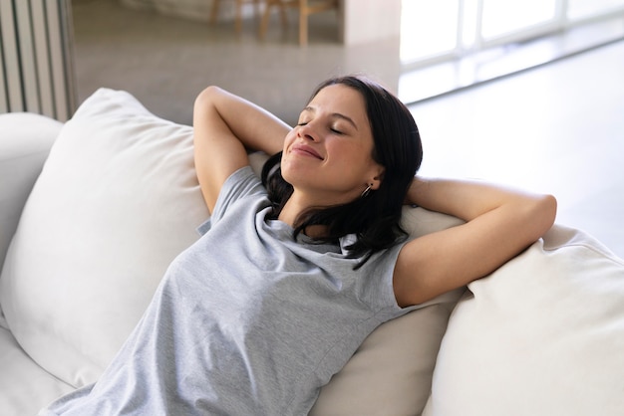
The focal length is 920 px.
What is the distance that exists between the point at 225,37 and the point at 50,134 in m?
2.81

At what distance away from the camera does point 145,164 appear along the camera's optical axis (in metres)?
1.84

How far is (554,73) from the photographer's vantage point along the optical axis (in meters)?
5.54

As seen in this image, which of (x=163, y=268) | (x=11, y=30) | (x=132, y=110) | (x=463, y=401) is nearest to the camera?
(x=463, y=401)

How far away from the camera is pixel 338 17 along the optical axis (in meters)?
4.88

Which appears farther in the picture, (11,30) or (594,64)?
(594,64)

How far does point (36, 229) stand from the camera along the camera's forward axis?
6.17ft

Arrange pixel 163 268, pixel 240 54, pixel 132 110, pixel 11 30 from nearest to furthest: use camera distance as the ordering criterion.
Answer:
pixel 163 268 < pixel 132 110 < pixel 11 30 < pixel 240 54

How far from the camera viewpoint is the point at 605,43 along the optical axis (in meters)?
6.30

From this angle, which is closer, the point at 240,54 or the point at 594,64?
the point at 240,54

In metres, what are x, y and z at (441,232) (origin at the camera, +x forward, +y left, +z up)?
(1.39, -0.20, -0.04)

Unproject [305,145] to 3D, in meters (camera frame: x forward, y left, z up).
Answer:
(1.51, 0.01, 0.10)

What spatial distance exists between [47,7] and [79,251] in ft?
6.06

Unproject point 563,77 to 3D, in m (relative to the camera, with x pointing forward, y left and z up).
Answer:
(5.46, -1.50, 0.78)

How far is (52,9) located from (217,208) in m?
2.00

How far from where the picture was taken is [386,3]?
16.1ft

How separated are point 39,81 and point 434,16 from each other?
9.43ft

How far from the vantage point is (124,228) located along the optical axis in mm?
1765

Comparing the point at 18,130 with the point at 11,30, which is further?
the point at 11,30

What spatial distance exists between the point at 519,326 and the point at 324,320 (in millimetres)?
301

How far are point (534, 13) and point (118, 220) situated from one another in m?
5.17

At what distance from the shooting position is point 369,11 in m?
4.92

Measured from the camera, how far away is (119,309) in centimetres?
170
